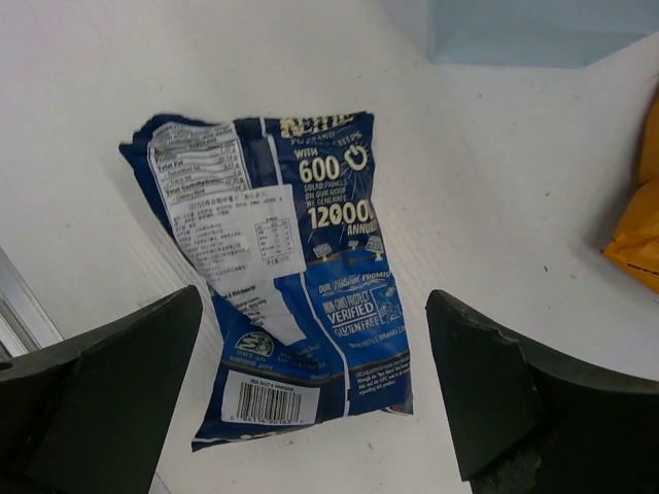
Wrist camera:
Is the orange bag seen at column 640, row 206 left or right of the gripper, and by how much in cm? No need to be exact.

I need to move sideways to line up with the orange bag seen at column 640, row 206, and the move is 20 cm right.

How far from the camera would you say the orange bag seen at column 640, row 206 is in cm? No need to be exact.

The depth of the orange bag seen at column 640, row 206 is 25 cm.

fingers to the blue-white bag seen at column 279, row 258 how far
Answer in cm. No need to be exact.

The distance separating the blue-white bag seen at column 279, row 258 from the fingertips is 8 cm.

